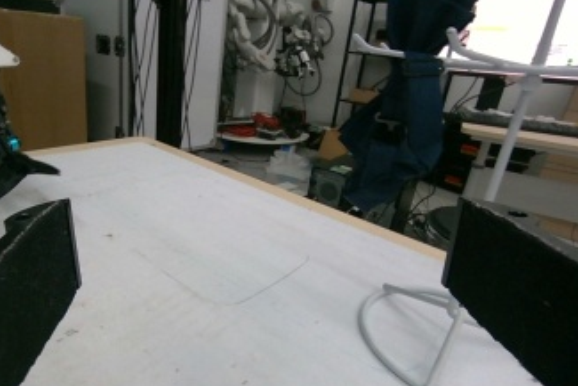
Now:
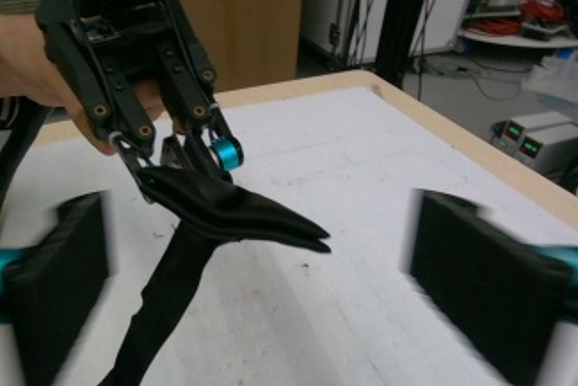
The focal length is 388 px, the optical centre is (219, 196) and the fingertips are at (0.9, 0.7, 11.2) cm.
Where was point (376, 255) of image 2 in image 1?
[161, 223]
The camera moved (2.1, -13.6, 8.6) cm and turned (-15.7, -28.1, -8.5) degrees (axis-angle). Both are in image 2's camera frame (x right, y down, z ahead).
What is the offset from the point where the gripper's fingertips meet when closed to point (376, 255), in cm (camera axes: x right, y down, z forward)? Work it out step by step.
Match in image 1: (161, 223)
Lens distortion: small
Corrected for the turn = (161, 223) rotated by (15.7, 28.1, 8.5) degrees = (363, 118)
Shift in y = 118 - 255 = -137 px
Pixels from centre = 118 - 196 = -78 px
Depth = (focal length * move down - pixels from centre * move ahead) / shift = (388 * (-13.6) - (-78) * 8.6) / (-137) = (-5276.8 - (-670.8)) / (-137) = -4606 / (-137) = 33.6 cm
Right of the camera = (x - centre x) * depth / focal length = (376 - 219) * 33.6 / 388 = 13.6 cm
Down from the camera = (y - centre y) * depth / focal length = (255 - 196) * 33.6 / 388 = 5.1 cm
From the fingertips = (right, down, depth) - fingertips = (13.6, 5.1, 33.6) - (0.9, 0.7, 11.2) = (12.7, 4.4, 22.4) cm
Between the fingers? no
